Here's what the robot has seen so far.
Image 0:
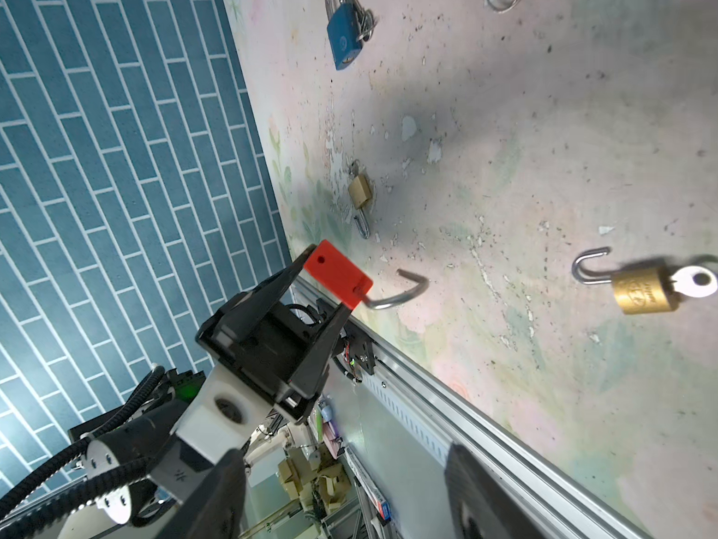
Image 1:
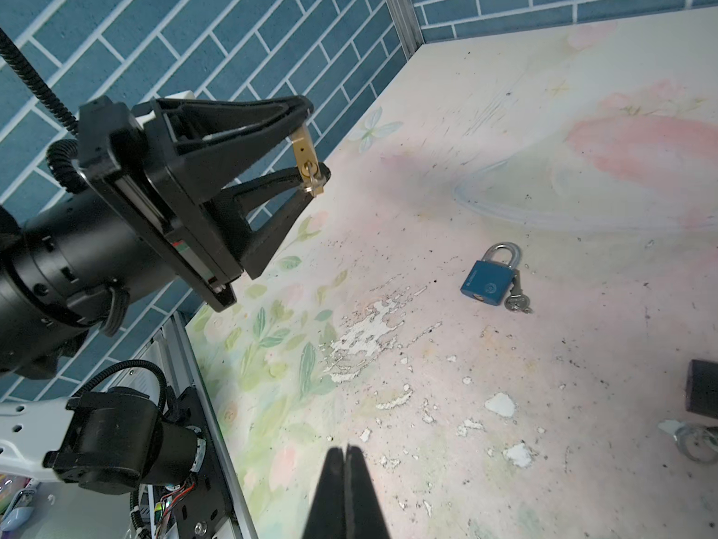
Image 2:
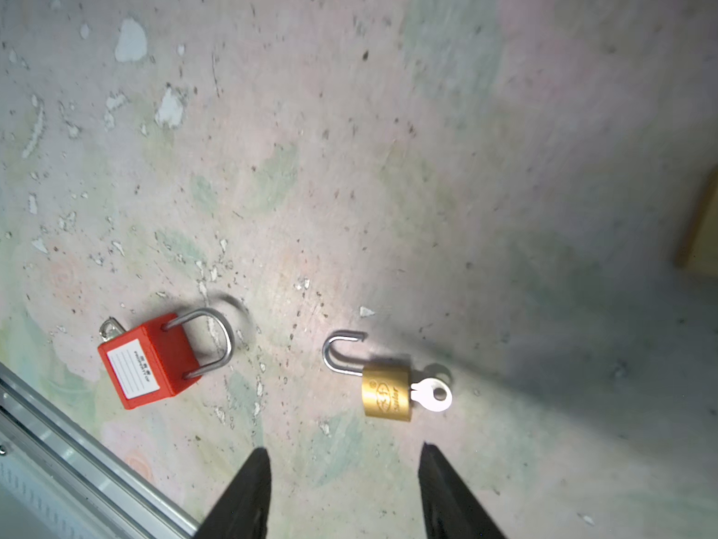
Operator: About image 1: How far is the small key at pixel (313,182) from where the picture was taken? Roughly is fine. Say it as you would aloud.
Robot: One hundred eighty-one millimetres
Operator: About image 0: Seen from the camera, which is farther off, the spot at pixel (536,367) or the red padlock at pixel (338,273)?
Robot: The spot at pixel (536,367)
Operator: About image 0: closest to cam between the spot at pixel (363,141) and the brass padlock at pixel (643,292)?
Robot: The brass padlock at pixel (643,292)
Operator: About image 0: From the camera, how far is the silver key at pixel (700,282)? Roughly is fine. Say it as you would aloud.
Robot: One hundred forty-five millimetres
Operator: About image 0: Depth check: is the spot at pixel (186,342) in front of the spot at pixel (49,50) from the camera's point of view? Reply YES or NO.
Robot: NO
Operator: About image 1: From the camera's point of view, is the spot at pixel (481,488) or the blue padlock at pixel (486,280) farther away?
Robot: The blue padlock at pixel (486,280)
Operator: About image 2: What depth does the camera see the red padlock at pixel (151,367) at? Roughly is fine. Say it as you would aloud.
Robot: One hundred fifty-three millimetres
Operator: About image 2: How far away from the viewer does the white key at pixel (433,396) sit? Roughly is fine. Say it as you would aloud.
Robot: One hundred thirty-one millimetres
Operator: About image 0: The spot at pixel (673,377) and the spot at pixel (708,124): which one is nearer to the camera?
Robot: The spot at pixel (708,124)
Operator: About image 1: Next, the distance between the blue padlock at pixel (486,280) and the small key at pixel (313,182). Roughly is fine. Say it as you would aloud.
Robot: Two hundred six millimetres
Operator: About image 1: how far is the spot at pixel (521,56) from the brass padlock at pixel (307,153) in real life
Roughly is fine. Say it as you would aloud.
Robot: Four hundred seventy-three millimetres
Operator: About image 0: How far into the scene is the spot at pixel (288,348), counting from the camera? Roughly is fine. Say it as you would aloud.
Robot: Two hundred forty-five millimetres
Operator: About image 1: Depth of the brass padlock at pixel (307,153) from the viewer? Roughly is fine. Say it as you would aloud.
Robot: One hundred seventy-one millimetres
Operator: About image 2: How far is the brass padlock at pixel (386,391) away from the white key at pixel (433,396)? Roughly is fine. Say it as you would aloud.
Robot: Twenty millimetres
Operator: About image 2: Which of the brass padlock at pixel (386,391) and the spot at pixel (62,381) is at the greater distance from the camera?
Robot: The spot at pixel (62,381)
